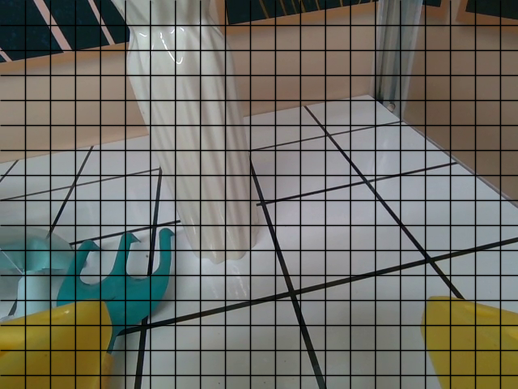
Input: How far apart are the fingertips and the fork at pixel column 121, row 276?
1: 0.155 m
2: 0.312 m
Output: 1
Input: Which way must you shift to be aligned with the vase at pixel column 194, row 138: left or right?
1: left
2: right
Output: 1
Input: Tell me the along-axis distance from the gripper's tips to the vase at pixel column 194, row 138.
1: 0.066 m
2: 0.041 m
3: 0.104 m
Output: 3
